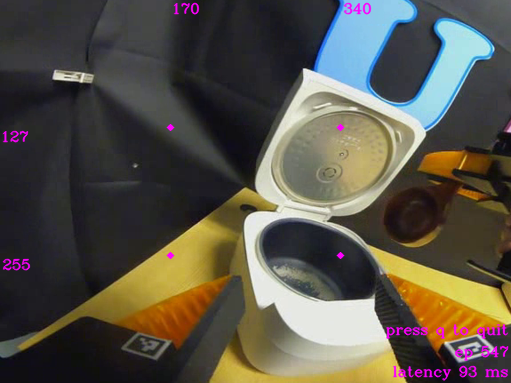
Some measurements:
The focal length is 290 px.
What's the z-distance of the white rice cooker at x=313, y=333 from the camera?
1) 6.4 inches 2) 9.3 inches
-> 2)
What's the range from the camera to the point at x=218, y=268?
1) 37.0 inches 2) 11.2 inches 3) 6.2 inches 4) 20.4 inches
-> 4)
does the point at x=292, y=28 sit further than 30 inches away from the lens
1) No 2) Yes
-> 1)
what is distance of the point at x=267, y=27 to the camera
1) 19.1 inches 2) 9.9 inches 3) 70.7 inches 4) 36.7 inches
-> 1)
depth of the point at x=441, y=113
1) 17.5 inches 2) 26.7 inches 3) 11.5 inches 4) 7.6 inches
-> 1)
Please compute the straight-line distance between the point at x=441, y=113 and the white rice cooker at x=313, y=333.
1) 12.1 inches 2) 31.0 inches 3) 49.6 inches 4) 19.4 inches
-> 4)
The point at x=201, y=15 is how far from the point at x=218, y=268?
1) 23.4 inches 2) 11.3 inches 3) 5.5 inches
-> 1)
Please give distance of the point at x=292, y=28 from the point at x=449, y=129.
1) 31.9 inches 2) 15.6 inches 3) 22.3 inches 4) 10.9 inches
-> 2)
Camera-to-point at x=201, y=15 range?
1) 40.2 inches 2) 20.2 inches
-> 2)
